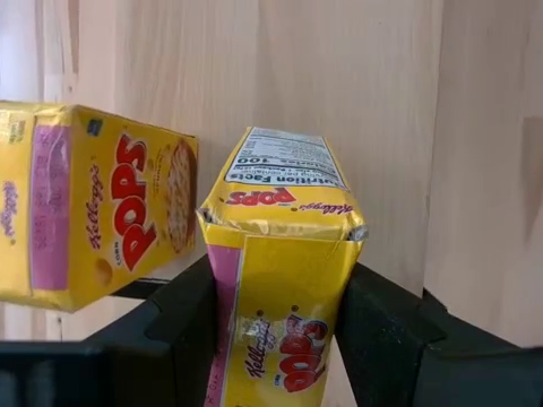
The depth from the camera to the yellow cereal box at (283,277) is 3 inches.
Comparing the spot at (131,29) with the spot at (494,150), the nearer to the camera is the spot at (131,29).
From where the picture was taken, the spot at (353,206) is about 4 inches away.
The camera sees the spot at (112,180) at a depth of 6 inches.
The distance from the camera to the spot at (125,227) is 6 inches.
